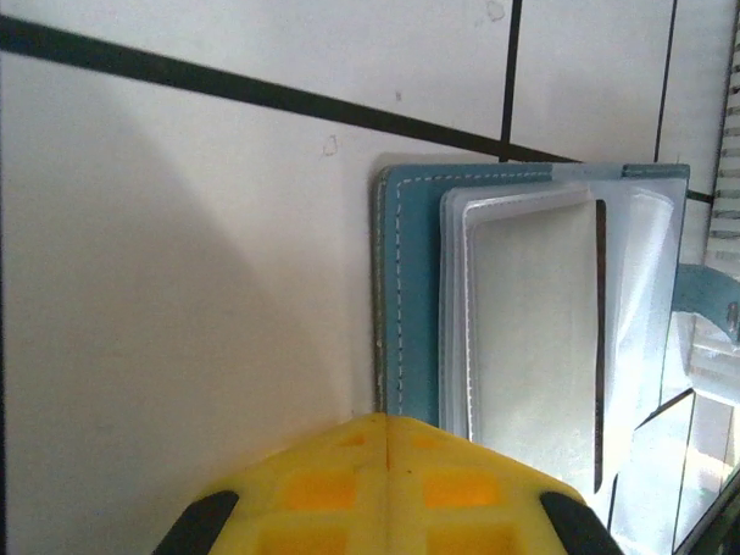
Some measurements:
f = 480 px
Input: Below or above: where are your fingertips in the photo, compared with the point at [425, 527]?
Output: above
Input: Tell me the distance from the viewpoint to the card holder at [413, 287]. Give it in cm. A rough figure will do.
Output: 9
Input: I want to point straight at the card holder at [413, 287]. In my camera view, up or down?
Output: up
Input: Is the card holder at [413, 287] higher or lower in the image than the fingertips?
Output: higher
